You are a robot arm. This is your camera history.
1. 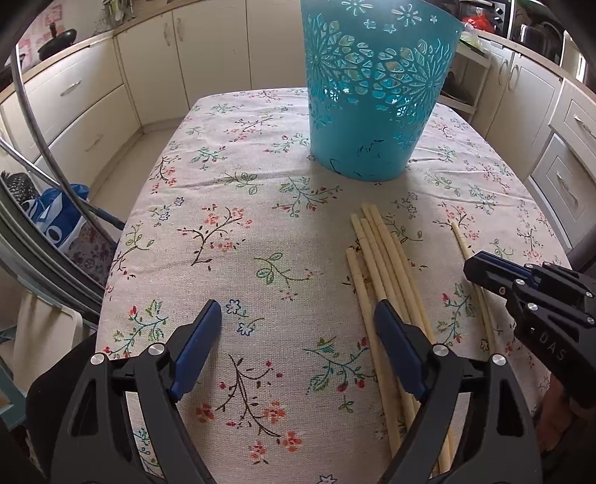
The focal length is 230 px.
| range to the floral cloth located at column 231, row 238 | 15.0 centimetres |
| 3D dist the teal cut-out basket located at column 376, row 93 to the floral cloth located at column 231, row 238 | 13.9 centimetres |
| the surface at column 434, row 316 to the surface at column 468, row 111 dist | 115.6 centimetres |
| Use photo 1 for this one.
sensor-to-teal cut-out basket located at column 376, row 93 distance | 12.2 centimetres |
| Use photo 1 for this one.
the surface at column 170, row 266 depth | 13.6 centimetres |
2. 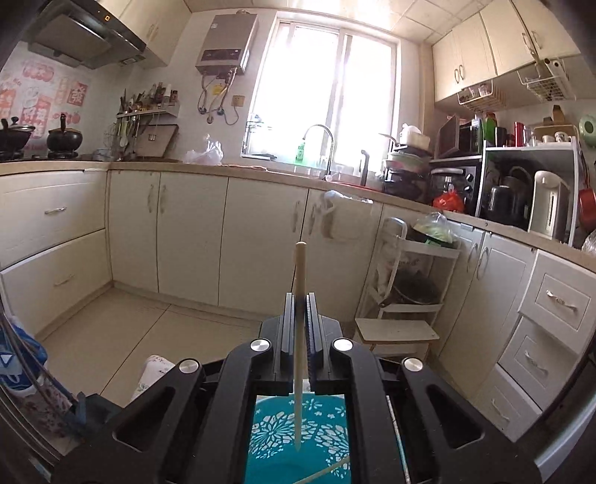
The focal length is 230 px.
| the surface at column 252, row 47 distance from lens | 125.6 centimetres |
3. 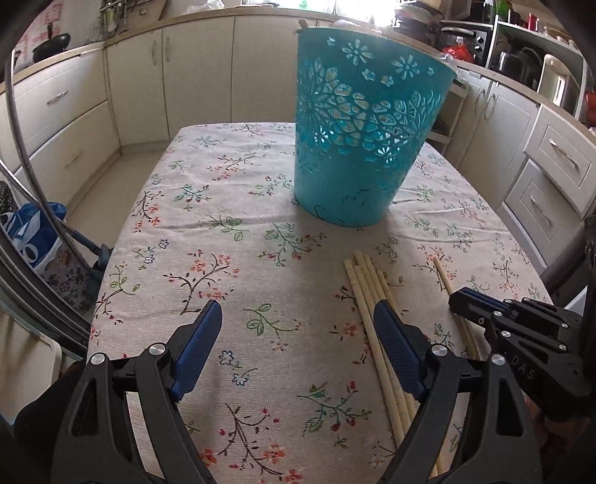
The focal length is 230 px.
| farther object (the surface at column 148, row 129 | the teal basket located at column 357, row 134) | the surface at column 148, row 129 |
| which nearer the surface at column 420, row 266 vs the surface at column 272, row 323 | the surface at column 272, row 323 |
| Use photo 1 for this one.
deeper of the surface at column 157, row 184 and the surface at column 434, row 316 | the surface at column 157, row 184 |
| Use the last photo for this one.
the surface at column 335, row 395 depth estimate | 10.8 centimetres |
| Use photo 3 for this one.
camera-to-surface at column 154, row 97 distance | 85.0 centimetres |
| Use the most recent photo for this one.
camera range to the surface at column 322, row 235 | 19.4 centimetres |
